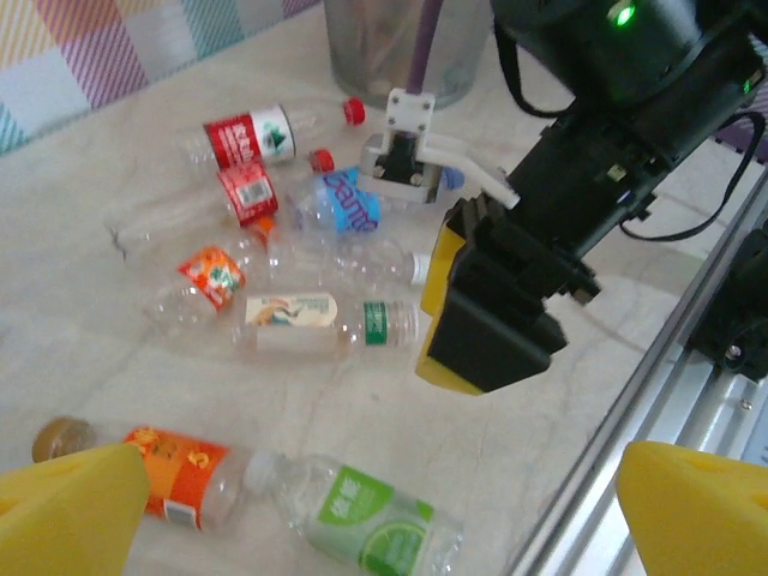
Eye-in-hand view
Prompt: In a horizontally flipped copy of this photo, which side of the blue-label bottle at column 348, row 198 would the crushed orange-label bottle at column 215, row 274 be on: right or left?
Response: right

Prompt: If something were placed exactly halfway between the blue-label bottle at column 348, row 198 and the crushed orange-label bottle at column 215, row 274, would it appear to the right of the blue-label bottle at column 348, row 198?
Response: no

